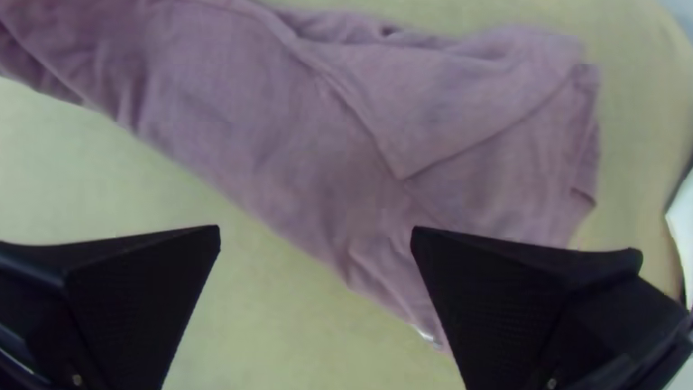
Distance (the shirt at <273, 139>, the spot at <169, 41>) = 10.3 cm
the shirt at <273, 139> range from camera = 16.6 cm
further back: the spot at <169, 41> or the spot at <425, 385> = The spot at <425, 385>
